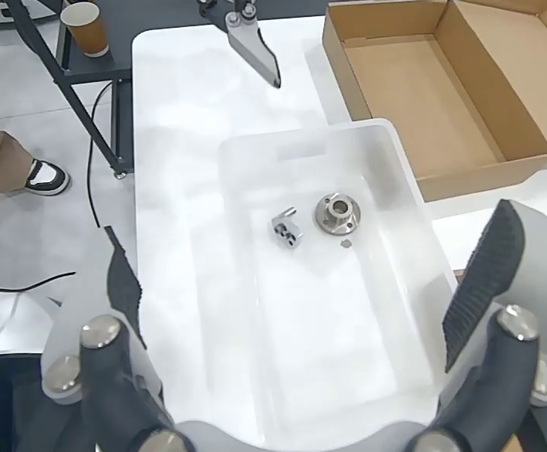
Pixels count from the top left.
sensor-to-pixel (514, 75) distance (centimeters) ... 49.5
pixel (514, 188) range from camera (centimeters) ... 47.3
pixel (68, 25) vs pixel (385, 2) closest ... pixel (385, 2)
